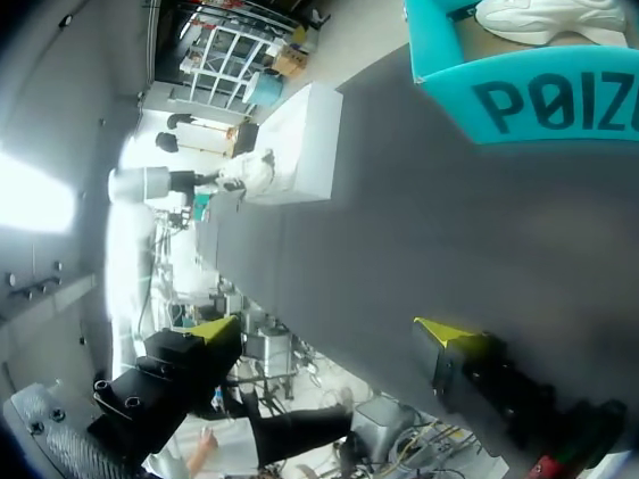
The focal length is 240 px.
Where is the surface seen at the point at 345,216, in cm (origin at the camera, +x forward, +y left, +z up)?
(50.6, -5.4, 4.8)

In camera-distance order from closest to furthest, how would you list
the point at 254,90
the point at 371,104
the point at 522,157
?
the point at 522,157
the point at 371,104
the point at 254,90

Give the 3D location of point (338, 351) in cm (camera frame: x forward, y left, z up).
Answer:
(48.3, -3.9, -24.3)

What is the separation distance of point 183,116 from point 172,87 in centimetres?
92.0

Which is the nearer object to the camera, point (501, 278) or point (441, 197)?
point (501, 278)

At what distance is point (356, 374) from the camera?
428 mm

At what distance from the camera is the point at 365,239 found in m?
0.449

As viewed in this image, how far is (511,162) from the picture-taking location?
0.738 ft

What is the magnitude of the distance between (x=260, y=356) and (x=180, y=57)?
521.1 cm

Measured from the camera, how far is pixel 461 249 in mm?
287

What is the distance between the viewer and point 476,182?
0.885 ft

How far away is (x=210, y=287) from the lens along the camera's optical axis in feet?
13.220

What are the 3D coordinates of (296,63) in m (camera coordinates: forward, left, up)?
(2.549, 0.335, 2.326)

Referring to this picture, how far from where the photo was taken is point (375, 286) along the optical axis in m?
0.416

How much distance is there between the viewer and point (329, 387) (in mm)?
1655

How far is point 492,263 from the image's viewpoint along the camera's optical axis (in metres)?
0.246

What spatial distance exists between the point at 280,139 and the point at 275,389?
8.240 feet

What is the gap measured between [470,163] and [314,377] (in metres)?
2.028

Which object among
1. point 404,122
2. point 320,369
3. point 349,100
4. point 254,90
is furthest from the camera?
point 254,90

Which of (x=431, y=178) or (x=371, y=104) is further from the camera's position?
(x=371, y=104)

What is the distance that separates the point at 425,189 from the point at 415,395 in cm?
33.6

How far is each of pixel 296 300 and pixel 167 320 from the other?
1537 mm

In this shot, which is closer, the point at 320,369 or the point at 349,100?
the point at 349,100
